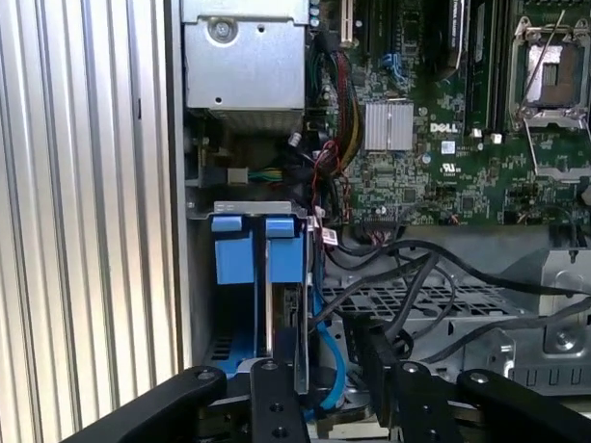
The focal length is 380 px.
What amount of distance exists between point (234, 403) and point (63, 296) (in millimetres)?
332

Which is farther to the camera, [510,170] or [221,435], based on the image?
[510,170]

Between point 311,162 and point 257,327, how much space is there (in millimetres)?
124

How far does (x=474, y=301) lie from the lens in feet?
1.08

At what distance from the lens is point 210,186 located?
23.7cm

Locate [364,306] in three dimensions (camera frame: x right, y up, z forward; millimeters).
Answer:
(59, -73, 324)

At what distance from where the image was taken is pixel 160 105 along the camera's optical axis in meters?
0.35

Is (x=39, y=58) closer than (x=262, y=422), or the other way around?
(x=262, y=422)

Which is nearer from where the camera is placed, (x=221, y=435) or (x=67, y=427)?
(x=221, y=435)

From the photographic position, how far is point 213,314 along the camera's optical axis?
0.31 metres

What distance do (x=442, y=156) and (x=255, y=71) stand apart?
0.23 meters

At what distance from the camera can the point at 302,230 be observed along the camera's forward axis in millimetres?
225

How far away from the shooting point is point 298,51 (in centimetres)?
20.2

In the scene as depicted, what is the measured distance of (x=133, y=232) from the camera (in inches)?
14.29

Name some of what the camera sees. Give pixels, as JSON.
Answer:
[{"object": "blue cable", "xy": [339, 367]}]

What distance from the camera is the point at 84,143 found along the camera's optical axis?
1.151 ft

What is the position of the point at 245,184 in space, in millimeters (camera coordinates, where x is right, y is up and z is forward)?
(-37, 27, 280)

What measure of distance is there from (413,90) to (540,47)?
127 mm
